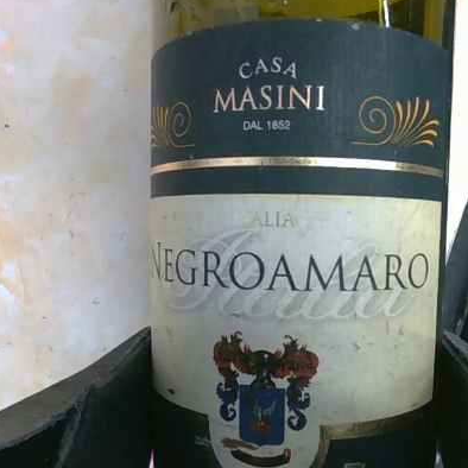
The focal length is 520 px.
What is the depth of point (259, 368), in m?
0.103
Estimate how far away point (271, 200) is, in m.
0.099
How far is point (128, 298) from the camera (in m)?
0.207
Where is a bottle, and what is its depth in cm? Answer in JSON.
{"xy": [302, 88], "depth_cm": 9.7}
